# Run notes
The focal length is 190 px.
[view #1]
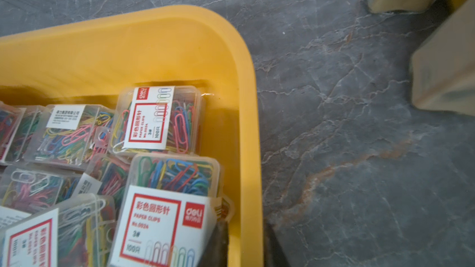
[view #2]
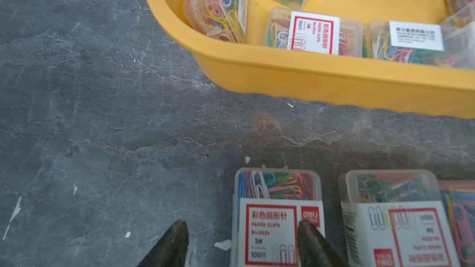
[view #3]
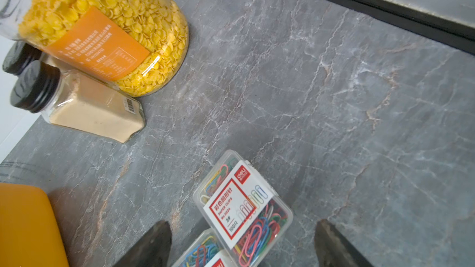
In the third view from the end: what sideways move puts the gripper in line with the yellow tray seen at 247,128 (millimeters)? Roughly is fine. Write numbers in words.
one millimetre to the right
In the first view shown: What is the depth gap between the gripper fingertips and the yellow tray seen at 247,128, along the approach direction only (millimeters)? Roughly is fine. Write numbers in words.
five millimetres
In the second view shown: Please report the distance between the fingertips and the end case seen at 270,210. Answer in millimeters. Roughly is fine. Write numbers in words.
twenty millimetres
